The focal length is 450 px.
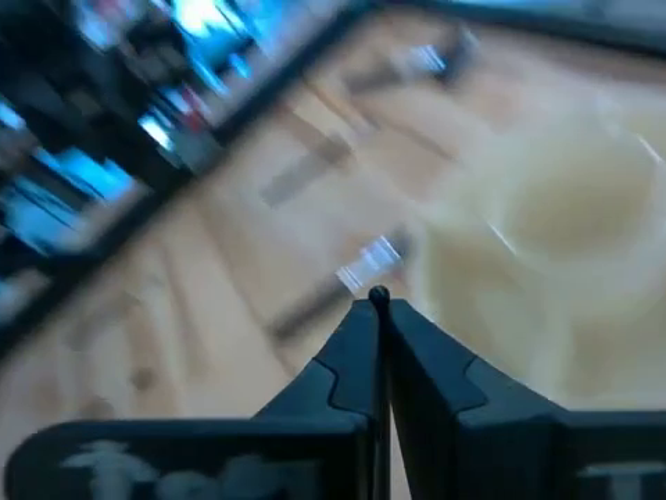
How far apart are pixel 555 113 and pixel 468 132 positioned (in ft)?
0.23

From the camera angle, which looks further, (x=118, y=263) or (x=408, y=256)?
(x=118, y=263)

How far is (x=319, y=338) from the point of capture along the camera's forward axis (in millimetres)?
346

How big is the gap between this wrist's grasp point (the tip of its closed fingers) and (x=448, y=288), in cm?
12.7

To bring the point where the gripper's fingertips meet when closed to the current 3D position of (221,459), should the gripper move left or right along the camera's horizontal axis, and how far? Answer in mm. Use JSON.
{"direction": "left", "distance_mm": 22}

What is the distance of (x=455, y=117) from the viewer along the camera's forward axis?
15.68 inches

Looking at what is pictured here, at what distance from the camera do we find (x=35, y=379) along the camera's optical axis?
1.784 feet

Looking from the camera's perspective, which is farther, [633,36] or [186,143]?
[186,143]

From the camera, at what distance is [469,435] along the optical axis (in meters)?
0.06

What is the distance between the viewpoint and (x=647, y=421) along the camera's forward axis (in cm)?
3.5

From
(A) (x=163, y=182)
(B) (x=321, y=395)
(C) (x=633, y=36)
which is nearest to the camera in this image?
(B) (x=321, y=395)

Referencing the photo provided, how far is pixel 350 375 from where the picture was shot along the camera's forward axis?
0.07 m

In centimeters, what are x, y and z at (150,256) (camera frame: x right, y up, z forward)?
(-22.3, -0.7, 56.0)

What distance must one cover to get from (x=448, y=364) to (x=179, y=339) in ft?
1.33

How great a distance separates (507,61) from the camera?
402mm

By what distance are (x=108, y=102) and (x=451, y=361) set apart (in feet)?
1.28

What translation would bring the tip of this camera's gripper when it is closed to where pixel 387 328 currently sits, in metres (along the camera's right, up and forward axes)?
(-0.002, 0.001, -0.016)

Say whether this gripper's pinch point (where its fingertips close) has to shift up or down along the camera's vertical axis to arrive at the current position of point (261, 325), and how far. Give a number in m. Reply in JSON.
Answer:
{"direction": "down", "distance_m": 0.047}

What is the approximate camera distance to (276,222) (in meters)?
0.46

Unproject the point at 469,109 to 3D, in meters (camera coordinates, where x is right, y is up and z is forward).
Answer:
(0.121, 0.125, 0.395)

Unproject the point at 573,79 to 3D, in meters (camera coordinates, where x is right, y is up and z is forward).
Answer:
(0.191, 0.135, 0.348)

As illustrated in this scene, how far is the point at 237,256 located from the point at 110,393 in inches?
7.20

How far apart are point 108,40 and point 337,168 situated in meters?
0.22

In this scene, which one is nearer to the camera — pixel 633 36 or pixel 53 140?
pixel 633 36

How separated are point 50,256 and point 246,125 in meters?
0.29

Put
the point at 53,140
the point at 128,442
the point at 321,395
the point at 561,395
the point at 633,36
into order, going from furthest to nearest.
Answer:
the point at 53,140 > the point at 633,36 > the point at 561,395 > the point at 321,395 > the point at 128,442

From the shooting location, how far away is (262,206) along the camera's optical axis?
19.14 inches
